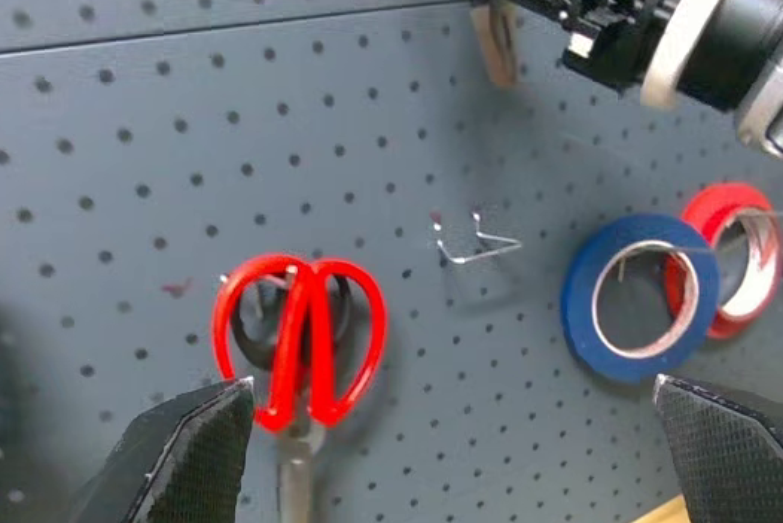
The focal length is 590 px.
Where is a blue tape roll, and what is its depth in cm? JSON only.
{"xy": [625, 233], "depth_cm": 37.0}
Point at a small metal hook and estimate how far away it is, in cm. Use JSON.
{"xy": [509, 243], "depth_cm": 35.6}
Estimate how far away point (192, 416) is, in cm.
8.2
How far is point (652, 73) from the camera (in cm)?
21.0
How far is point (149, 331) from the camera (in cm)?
28.1
